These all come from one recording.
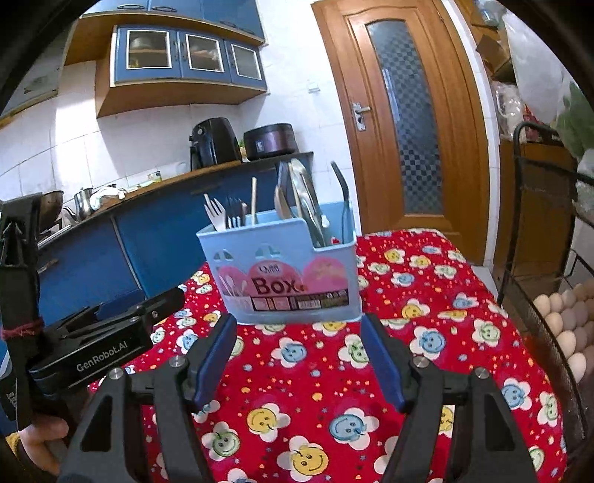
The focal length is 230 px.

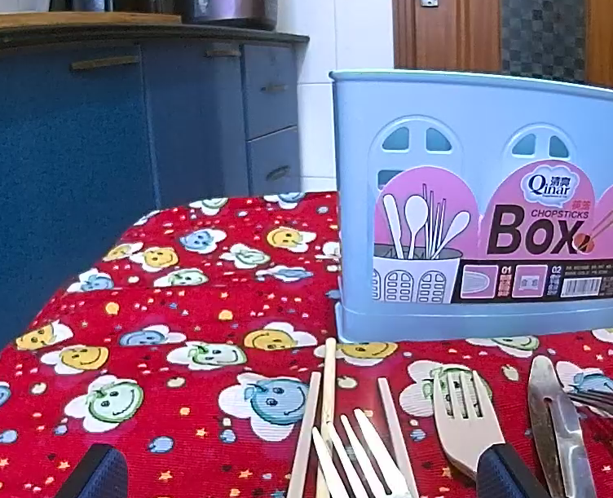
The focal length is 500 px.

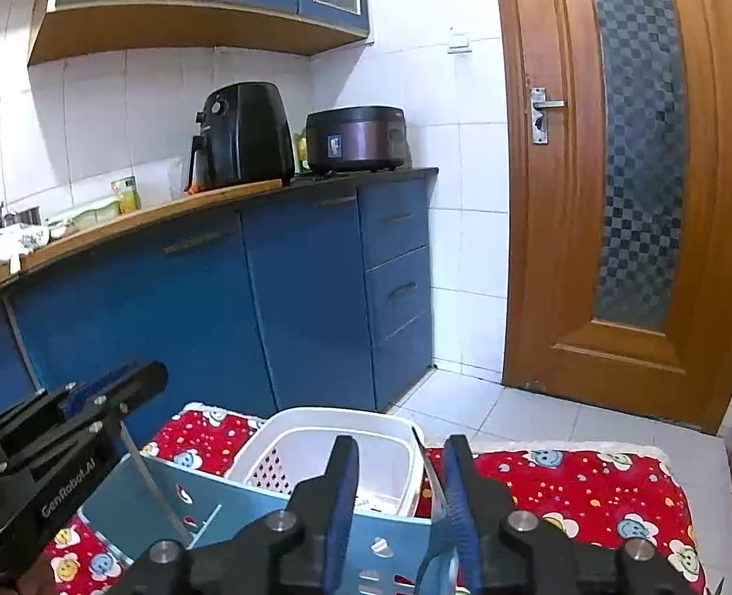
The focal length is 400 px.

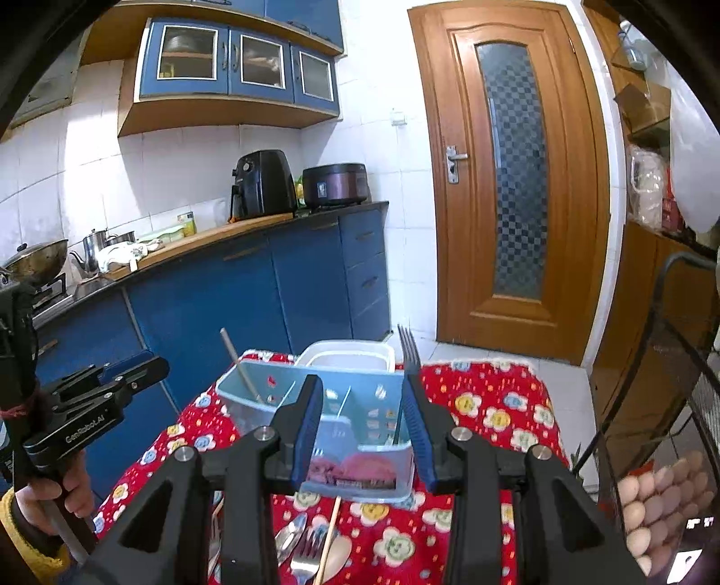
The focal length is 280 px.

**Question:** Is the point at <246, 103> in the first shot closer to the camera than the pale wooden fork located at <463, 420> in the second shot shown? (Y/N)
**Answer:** N

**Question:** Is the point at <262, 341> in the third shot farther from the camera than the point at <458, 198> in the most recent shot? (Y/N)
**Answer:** N

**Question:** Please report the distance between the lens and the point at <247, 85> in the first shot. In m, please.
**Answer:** 1.116

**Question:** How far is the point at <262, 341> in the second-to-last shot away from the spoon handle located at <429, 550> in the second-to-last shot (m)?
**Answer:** 0.740

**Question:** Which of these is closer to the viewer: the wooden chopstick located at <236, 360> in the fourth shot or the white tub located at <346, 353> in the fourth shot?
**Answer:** wooden chopstick

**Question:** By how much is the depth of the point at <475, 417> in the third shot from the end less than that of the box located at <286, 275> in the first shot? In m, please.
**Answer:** 0.069

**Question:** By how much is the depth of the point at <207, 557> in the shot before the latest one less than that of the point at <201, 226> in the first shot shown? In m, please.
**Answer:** 0.703

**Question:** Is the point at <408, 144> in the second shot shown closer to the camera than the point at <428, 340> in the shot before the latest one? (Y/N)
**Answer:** Y

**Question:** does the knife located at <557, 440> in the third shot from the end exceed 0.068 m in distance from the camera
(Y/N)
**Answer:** Y

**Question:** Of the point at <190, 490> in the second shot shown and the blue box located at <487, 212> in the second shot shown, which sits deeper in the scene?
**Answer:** blue box located at <487, 212> in the second shot shown

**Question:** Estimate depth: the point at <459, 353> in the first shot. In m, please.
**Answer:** 0.168

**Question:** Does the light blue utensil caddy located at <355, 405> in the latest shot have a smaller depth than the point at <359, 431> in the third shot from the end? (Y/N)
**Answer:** N

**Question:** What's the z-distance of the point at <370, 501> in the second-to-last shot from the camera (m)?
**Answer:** 0.306

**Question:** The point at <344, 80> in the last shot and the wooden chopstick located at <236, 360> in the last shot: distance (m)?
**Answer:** 1.597

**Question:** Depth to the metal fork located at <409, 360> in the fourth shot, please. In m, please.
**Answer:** 0.222

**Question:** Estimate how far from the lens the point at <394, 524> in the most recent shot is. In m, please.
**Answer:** 0.209

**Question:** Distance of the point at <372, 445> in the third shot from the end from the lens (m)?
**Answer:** 0.163

